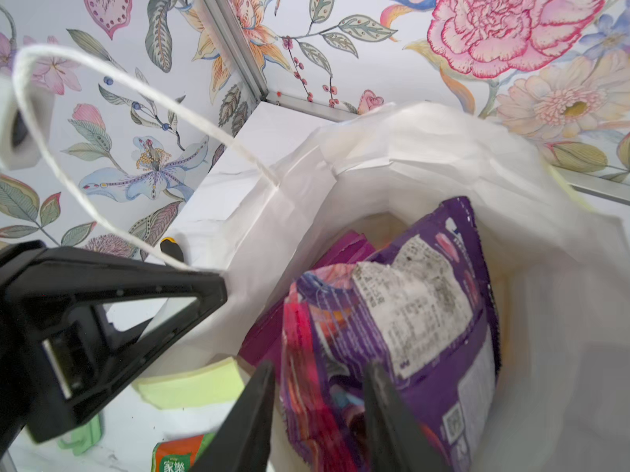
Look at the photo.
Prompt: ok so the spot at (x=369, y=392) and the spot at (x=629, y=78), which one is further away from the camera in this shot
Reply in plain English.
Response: The spot at (x=629, y=78) is farther.

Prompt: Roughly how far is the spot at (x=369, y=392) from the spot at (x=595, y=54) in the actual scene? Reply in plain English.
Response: Estimated: 40.4 cm.

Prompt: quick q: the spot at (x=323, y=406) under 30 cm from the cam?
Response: Yes.

